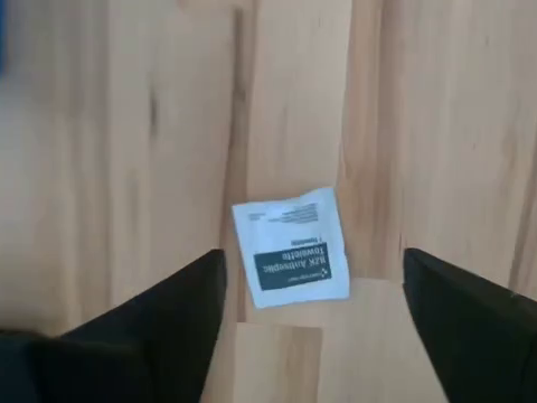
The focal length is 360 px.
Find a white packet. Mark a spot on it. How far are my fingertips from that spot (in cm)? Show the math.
Where the fingertips would meet: at (318, 268), depth ≈ 11.0 cm
White packet: at (290, 236), depth ≈ 17.9 cm
Ahead = object depth − fingertip depth = 17.9 − 11.0 = 6.9 cm
Right of the fingertips ≈ -0.7 cm
Down from the fingertips ≈ -0.3 cm
Total distance = √(ahead² + right² + down²) = √(6.9² + (-0.7)² + (-0.3)²) = 6.9 cm
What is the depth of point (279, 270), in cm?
18.2
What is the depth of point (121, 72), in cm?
17.1
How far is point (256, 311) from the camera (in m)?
0.189
